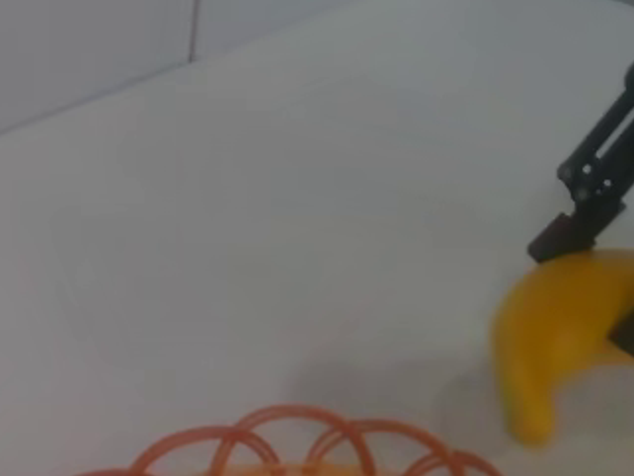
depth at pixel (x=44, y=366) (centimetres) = 44.7
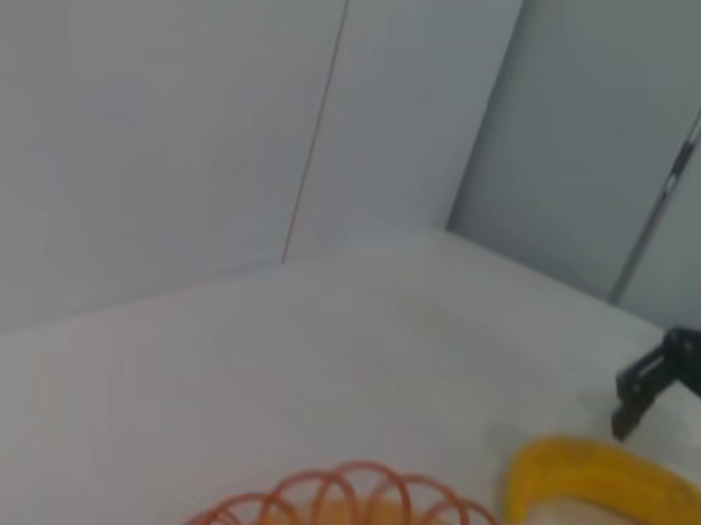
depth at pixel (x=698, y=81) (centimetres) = 78.5
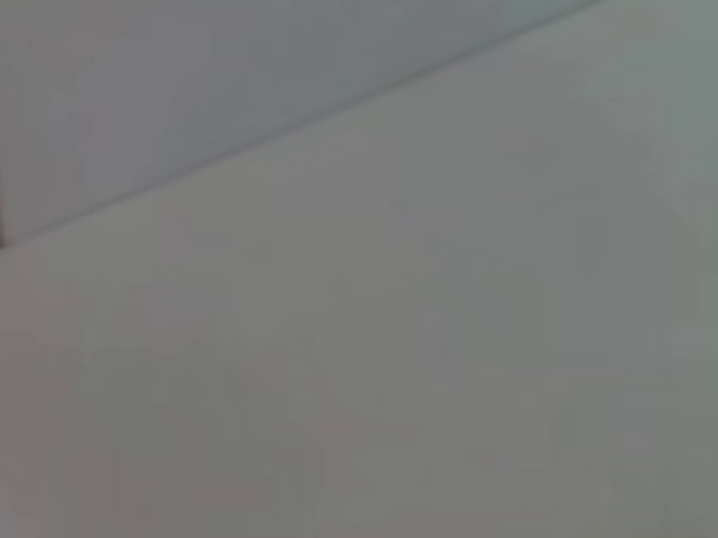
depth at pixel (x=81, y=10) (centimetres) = 35.1
